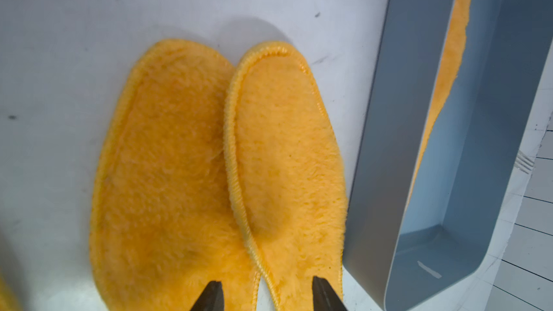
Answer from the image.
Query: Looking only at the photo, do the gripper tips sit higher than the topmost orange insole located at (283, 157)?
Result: No.
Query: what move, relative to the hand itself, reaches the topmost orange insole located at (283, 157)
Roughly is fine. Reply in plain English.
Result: Shift 12 mm to the right, 40 mm up and 39 mm forward.
